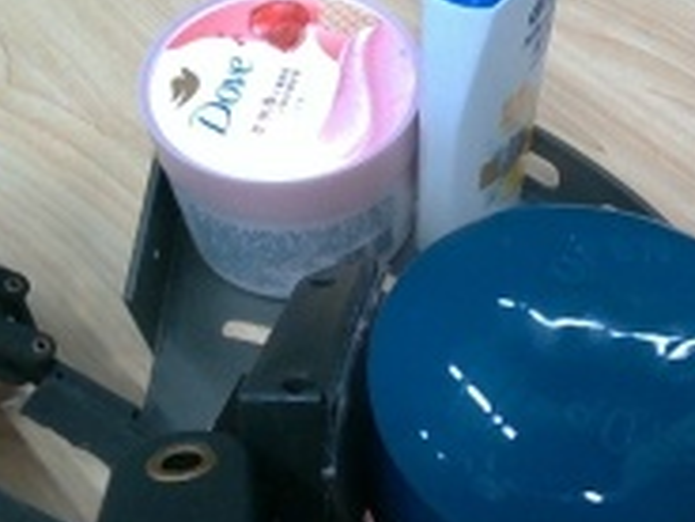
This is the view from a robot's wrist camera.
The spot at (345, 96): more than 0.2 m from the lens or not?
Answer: yes
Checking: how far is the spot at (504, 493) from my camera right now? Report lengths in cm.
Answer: Depth: 6.6 cm.
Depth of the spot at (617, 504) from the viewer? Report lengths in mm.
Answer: Roughly 65 mm from the viewpoint.
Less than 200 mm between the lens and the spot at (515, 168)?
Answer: no
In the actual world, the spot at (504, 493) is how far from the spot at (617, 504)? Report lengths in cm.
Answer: Straight line: 0.9 cm.
